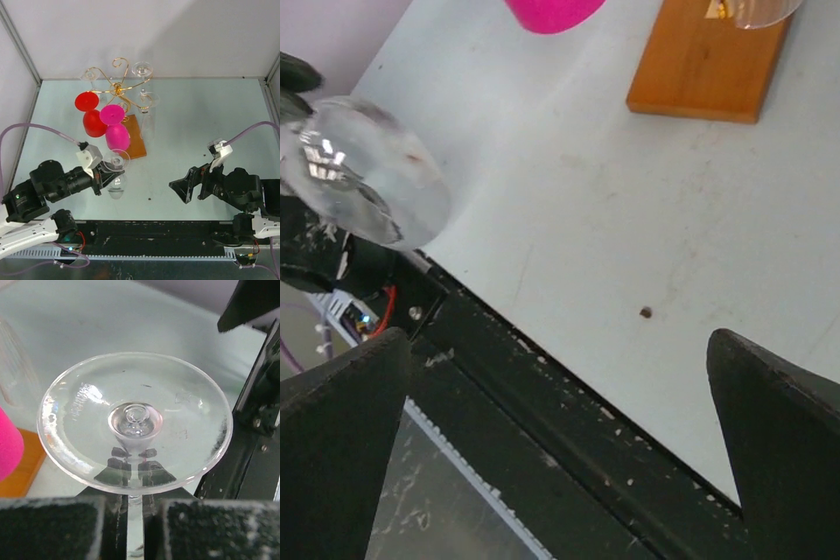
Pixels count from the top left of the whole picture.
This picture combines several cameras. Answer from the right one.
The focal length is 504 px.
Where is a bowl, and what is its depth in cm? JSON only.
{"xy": [370, 169], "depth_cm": 25.4}
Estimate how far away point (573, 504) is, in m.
0.403
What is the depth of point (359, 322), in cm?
56.7
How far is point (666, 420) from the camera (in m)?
0.394
